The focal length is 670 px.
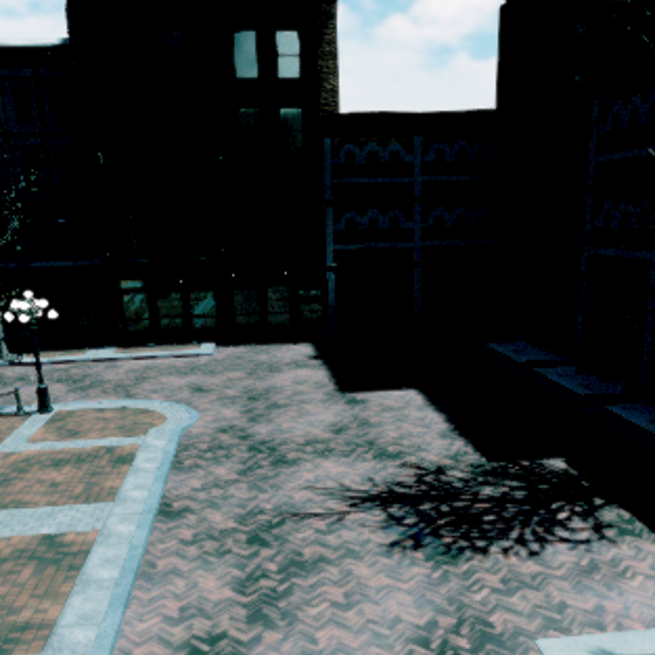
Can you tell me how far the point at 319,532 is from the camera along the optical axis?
12.0 metres

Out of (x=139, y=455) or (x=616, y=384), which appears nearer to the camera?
(x=139, y=455)

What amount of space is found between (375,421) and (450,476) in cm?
445

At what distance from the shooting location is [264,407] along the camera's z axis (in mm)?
20631

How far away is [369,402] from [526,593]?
11184 millimetres

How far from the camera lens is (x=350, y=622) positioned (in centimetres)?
920

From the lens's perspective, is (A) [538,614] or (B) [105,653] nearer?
(B) [105,653]

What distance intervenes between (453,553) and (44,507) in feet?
26.8

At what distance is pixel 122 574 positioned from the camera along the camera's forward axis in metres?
10.4

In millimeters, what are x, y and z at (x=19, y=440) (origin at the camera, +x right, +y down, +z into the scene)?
(-8217, 3135, 17554)

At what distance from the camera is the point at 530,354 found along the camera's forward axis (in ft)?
87.0

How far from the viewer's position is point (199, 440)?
1758 cm

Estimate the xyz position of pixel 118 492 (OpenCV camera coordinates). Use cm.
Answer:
(-444, 359, 1383)

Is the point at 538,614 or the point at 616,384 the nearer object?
the point at 538,614

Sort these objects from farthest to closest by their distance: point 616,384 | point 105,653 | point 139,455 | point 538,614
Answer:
point 616,384
point 139,455
point 538,614
point 105,653

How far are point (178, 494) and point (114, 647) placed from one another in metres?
5.32

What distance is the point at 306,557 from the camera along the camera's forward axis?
438 inches

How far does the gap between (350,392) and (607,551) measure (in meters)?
11.9

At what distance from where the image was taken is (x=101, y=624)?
904cm

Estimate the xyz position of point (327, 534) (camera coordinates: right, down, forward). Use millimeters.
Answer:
(-4, 3893, 11960)

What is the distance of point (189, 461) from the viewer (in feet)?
52.5

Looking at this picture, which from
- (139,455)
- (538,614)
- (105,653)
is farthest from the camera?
(139,455)

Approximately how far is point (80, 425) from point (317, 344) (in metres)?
13.9
